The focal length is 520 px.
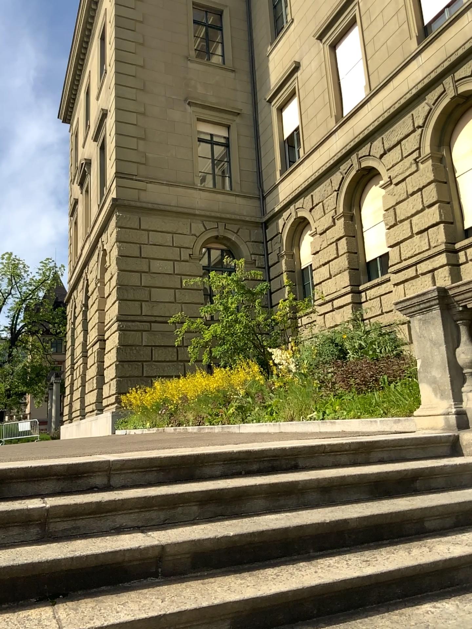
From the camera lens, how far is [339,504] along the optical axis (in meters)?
2.65

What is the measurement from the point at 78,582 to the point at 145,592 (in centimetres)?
29

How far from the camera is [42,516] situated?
225cm

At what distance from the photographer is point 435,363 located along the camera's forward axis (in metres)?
4.05

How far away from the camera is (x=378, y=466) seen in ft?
10.0

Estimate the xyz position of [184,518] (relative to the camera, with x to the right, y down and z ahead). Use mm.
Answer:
(-225, 937, 2328)

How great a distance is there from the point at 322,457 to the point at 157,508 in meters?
1.15

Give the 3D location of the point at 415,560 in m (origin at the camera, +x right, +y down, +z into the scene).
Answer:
(0.75, 1.06, 2.19)

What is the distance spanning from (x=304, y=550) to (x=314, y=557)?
0.28 feet

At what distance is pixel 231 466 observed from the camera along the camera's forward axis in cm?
289

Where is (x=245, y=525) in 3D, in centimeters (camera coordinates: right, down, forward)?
(5, 94, 227)

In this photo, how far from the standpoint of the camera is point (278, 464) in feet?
9.81

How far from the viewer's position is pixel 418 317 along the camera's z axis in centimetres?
416

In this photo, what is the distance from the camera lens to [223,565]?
6.97 ft

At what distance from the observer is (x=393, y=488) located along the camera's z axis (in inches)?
114
